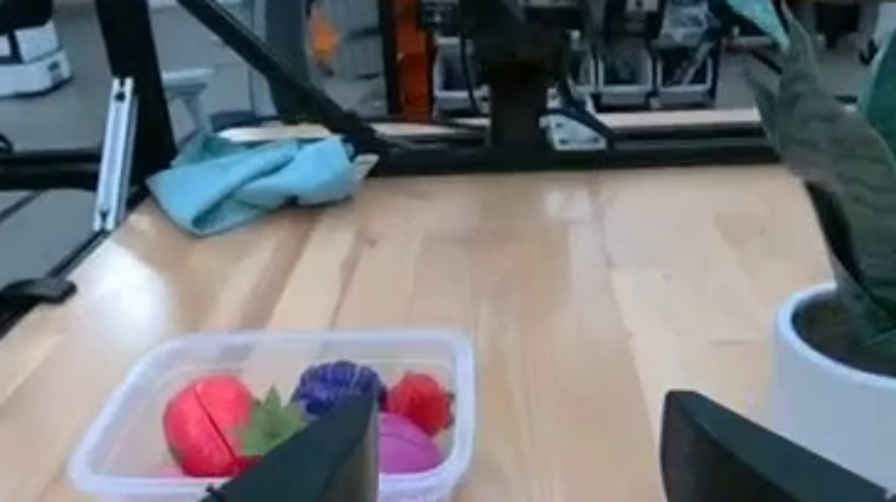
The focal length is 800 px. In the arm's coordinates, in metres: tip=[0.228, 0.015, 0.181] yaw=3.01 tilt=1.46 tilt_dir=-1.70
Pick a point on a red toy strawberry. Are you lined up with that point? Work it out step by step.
Red toy strawberry: at (419, 397)
Spot straight below the gripper: below the picture
Gap right in the picture ≈ -0.032 m
Gap up in the picture ≈ 0.230 m
Picture right, in the arm's axes = (cos(yaw), sin(yaw)) = (cos(3.01), sin(3.01)) = (-0.991, 0.131)
Picture up, in the arm's axes = (-sin(yaw), cos(yaw)) = (-0.131, -0.991)
Move = gap right × picture right + gap up × picture up = -0.032 × (-0.991, 0.131) + 0.230 × (-0.131, -0.991) = (0.002, -0.232) m
Target = tip + move = (0.228, 0.015) + (0.002, -0.232) = (0.230, -0.217) m
Length of the move = √(0.002² + (-0.232)²) = 0.232 m
Lined up (within 0.02 m)? 0.232 ≥ 0.02, so no
